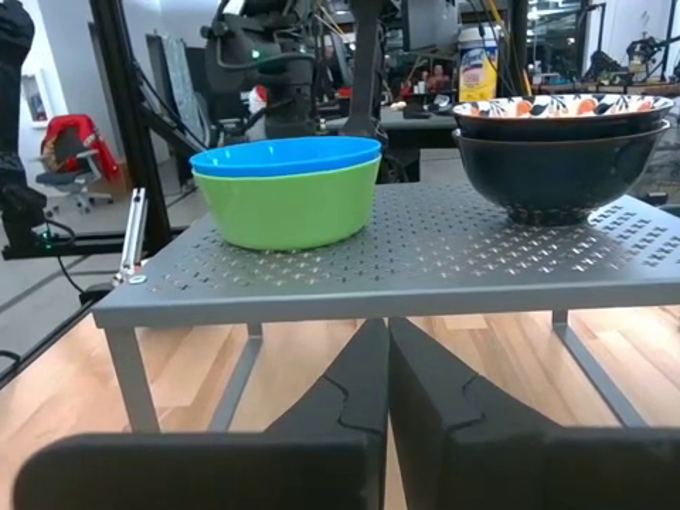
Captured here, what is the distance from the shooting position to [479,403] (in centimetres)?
6.5

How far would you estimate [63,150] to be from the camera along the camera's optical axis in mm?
4581

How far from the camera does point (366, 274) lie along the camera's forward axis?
0.750ft

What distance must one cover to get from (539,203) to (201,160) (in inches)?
7.78

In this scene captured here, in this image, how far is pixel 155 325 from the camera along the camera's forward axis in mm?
217

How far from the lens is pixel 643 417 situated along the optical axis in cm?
32.7

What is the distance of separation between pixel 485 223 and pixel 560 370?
7.09 inches

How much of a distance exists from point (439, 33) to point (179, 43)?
3.664 m

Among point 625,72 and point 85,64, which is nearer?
point 625,72

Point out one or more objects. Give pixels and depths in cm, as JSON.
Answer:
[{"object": "dark bowl", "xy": [554, 163], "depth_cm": 22.6}, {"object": "bright green bowl", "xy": [286, 199], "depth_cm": 24.4}]

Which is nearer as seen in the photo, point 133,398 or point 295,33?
point 133,398

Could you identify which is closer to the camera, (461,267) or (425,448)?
(425,448)

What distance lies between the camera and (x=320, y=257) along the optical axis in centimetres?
25.5

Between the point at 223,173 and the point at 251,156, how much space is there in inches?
3.50

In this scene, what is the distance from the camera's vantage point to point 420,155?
3.448 feet

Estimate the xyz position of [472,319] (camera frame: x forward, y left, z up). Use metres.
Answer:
(0.482, -0.140, -0.068)

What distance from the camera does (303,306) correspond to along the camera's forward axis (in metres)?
0.208

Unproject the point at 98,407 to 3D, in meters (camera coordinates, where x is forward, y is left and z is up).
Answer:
(0.393, 0.207, -0.130)
